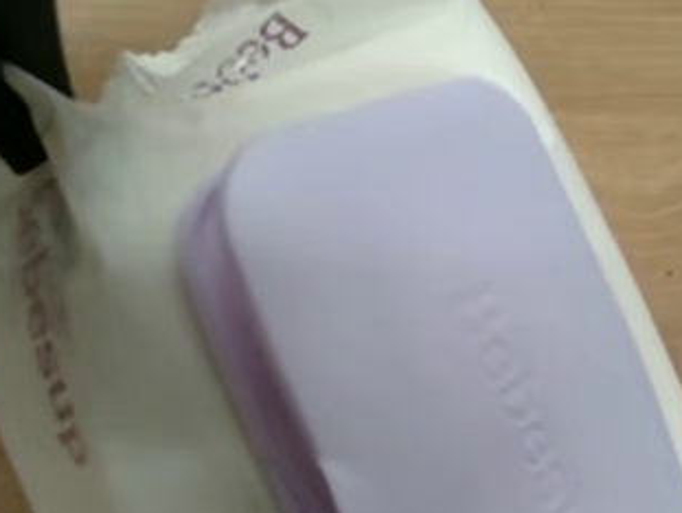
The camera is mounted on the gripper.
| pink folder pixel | Can't see any pink folder |
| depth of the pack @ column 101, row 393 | 12.4 cm |
